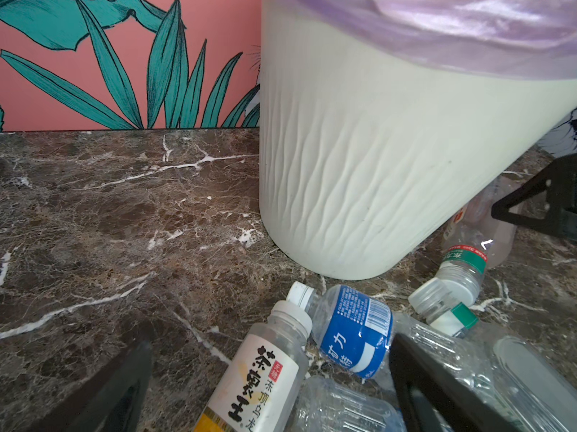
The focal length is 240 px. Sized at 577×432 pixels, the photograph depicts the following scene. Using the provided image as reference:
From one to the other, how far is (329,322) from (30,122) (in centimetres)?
57.2

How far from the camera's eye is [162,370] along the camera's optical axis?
0.215m

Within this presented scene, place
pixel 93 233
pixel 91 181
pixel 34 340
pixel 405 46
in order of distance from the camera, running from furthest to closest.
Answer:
pixel 91 181 → pixel 93 233 → pixel 34 340 → pixel 405 46

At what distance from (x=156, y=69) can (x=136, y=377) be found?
453 millimetres

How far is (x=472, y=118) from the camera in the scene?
5.39 inches

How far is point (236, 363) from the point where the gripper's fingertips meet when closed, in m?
0.109

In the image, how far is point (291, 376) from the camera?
7.36 inches

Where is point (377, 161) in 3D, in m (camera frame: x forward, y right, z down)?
(0.167, 0.058, -0.034)

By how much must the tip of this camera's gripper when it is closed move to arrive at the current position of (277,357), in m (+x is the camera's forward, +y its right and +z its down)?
(0.092, -0.001, 0.053)

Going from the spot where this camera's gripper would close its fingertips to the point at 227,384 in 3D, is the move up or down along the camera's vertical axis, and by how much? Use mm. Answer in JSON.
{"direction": "down", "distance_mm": 65}

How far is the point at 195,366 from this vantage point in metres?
0.222

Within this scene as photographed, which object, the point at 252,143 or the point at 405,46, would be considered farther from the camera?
the point at 252,143

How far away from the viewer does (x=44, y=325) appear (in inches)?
8.53

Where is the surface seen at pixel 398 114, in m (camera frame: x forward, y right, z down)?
(0.141, 0.061, -0.054)

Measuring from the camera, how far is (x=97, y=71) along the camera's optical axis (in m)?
0.364

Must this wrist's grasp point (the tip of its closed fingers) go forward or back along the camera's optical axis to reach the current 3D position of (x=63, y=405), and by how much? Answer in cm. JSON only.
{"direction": "back", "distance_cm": 3.6}

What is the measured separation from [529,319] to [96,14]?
683 millimetres

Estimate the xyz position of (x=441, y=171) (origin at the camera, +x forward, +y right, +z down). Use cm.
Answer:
(16.6, 9.9, -2.8)

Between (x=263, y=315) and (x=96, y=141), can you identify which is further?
(x=96, y=141)

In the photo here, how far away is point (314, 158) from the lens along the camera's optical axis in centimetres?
18.8

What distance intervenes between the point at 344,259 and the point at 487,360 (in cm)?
12.5

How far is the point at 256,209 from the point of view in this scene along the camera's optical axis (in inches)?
13.72

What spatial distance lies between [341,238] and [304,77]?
5.41 inches

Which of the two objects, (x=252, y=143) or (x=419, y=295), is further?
(x=252, y=143)

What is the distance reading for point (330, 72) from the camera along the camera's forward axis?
0.142m

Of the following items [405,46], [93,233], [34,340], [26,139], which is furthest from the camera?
[26,139]

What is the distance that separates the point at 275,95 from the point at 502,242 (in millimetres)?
315
